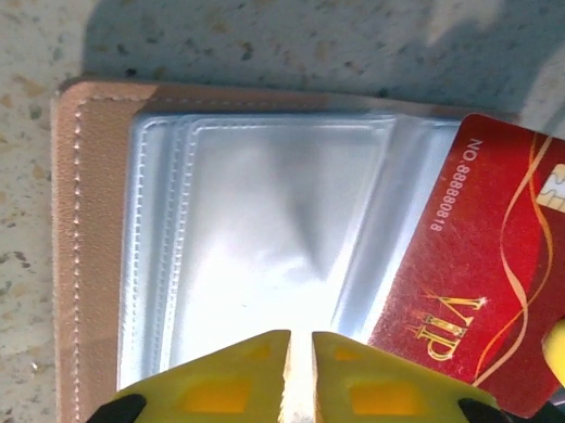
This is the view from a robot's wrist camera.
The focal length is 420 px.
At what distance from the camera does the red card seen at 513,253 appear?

The depth of the red card seen at 513,253 is 10.9 cm.

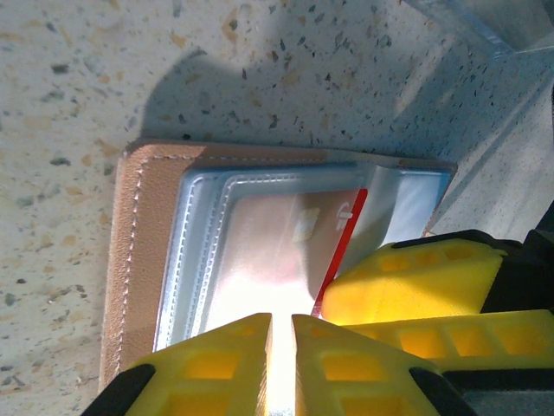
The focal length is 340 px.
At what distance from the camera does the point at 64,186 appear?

The depth of the point at 64,186 is 6.2 cm.

